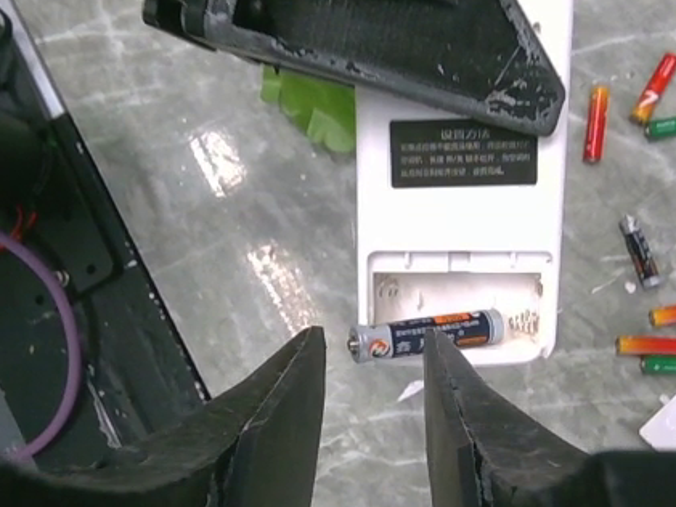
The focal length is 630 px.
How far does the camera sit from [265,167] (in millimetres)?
409

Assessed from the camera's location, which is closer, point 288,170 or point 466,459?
point 466,459

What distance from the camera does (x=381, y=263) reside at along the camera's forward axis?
16.7 cm

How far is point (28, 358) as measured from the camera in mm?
423

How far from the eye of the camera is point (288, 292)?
1.305 ft

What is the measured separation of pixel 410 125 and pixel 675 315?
26.2cm

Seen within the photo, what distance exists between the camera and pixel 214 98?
421 millimetres

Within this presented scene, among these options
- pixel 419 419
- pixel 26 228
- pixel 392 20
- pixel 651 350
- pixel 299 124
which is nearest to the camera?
pixel 392 20

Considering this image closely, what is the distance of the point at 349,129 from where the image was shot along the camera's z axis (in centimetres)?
38.2

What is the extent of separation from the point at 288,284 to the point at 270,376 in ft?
0.944

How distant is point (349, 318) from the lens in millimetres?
388

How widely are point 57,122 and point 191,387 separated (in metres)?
0.201

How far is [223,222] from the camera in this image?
16.19 inches

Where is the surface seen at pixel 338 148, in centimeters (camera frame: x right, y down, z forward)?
(0.1, -6.4, 38.7)

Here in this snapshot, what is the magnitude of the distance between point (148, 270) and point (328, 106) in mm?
158

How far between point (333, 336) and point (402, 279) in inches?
8.74

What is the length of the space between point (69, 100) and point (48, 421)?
212mm

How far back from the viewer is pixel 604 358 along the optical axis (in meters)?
0.354

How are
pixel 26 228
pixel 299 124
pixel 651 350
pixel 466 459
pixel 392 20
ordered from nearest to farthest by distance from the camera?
pixel 466 459
pixel 392 20
pixel 651 350
pixel 299 124
pixel 26 228

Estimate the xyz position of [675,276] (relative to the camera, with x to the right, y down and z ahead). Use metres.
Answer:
(0.196, 0.014, 0.351)

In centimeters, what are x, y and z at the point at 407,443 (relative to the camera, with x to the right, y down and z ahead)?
(4.1, 11.4, 37.3)

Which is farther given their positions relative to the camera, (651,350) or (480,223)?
(651,350)
